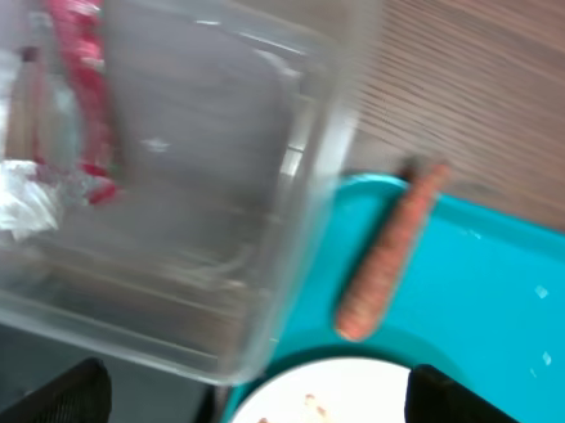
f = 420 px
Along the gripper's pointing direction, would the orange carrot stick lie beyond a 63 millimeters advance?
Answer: Yes
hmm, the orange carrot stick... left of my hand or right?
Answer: Right
